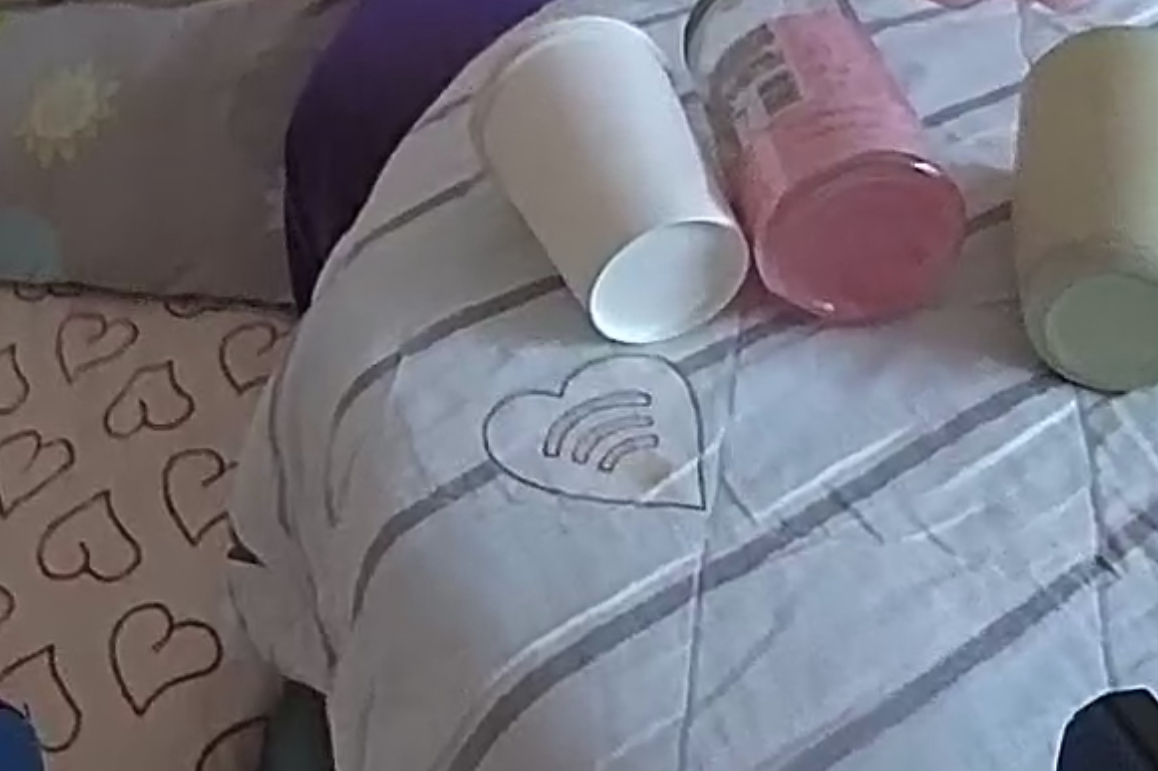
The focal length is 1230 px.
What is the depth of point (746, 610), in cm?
30.6
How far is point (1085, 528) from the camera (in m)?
0.313
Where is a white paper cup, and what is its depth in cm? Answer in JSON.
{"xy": [584, 138], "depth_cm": 37.2}
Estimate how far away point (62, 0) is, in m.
1.308
